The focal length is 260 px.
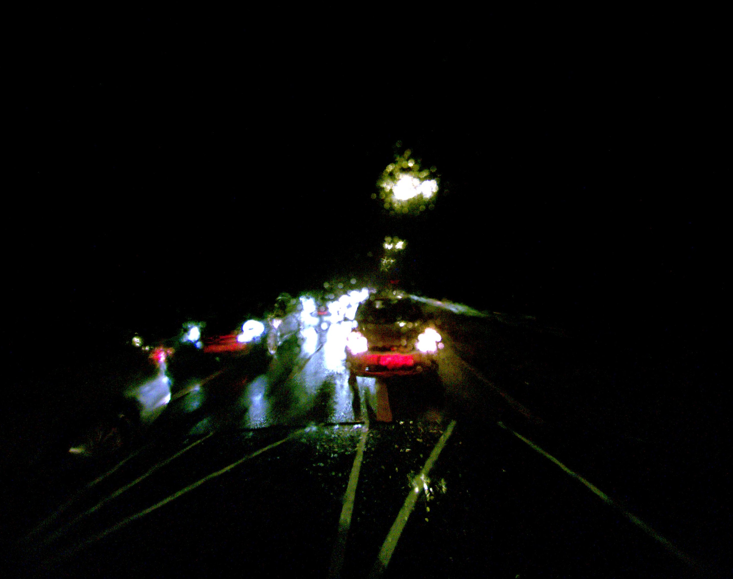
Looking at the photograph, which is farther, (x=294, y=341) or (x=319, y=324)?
(x=319, y=324)

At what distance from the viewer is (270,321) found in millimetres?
6632

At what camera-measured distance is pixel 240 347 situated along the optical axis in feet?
18.6

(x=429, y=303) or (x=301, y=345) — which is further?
(x=429, y=303)

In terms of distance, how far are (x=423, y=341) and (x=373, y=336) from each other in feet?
2.78

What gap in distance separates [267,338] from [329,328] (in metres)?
5.32

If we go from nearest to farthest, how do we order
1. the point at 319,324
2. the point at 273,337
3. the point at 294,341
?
1. the point at 273,337
2. the point at 294,341
3. the point at 319,324

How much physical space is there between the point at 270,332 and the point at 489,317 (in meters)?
6.26

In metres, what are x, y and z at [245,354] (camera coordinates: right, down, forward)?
(-2.71, 1.38, 5.67)

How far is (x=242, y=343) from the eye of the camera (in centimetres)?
573

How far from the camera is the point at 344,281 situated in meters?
74.5

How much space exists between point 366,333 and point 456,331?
565 centimetres

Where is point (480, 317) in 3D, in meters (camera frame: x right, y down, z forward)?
(3.78, 0.85, 8.65)

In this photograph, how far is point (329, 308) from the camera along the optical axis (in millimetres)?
13692

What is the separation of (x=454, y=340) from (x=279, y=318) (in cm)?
517

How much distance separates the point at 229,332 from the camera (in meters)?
5.70

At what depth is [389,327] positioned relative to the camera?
591 centimetres

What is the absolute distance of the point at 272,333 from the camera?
6529 millimetres

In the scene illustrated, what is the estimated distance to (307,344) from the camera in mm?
8306

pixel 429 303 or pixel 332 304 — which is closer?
pixel 332 304

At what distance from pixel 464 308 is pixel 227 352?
322 inches

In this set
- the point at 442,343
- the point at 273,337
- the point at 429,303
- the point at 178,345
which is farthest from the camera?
the point at 429,303

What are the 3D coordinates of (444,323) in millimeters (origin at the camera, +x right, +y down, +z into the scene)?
(3237, 1321, 10903)
